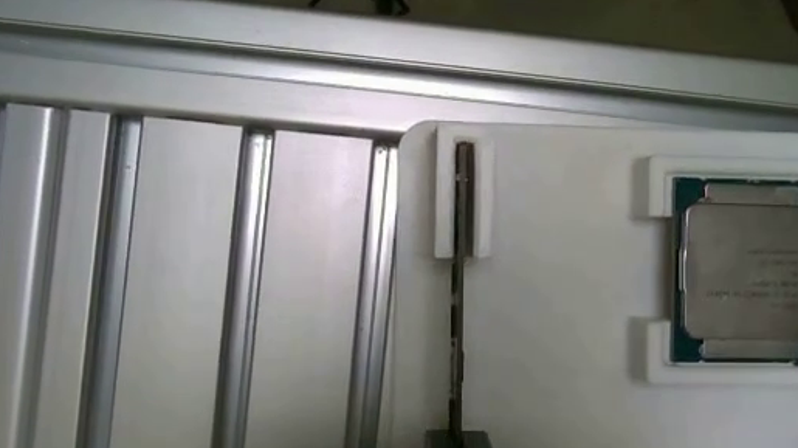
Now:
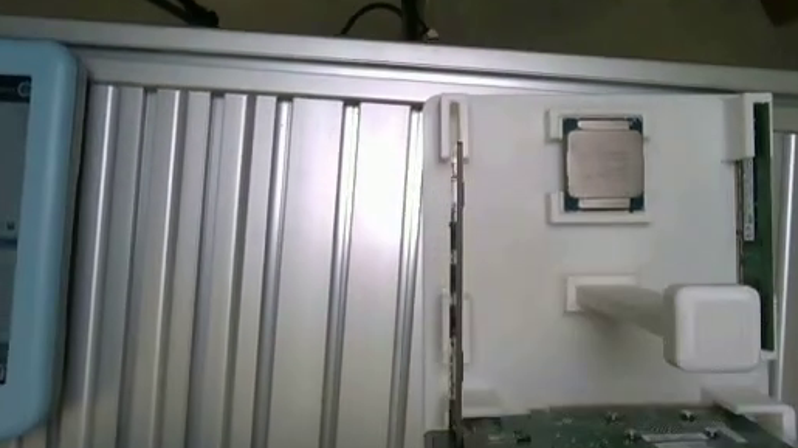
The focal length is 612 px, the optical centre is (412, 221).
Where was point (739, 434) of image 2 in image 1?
out of view
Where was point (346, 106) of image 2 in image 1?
[250, 134]
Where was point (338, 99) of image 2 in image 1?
[237, 123]
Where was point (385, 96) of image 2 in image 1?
[323, 120]
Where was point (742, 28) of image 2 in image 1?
[761, 33]
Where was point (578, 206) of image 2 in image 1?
[700, 355]
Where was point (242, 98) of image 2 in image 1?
[45, 115]
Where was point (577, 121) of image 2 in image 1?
[702, 185]
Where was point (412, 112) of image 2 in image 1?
[378, 149]
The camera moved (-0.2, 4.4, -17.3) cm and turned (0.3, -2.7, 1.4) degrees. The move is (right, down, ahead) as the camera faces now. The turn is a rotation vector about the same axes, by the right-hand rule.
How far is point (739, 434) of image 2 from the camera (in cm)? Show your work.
Same point in image 1: out of view, so can't triangulate
Depth by eye: about 29.4 cm
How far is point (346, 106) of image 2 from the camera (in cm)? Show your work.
Same point in image 1: (250, 134)
Lens distortion: small
With the camera's turn undone = (250, 134) rotated by (-0.3, 2.7, -1.4) degrees = (279, 142)
Shift in x = 279 - 346 = -67 px
Pixels from centre = 279 - 412 = -133 px
Depth = (focal length * move right - pixels from centre * move ahead) / shift = (612 * (-0.2) - (-133) * (-17.3)) / (-67) = (-122.4 - 2300.9) / (-67) = -2423.3 / (-67) = 36.2 cm
